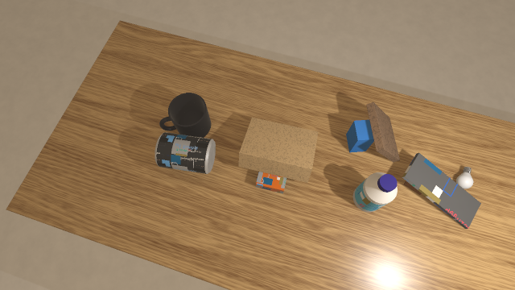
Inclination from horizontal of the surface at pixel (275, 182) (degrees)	0°
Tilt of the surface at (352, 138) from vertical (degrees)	0°
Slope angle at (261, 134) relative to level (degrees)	19°
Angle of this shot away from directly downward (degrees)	22°
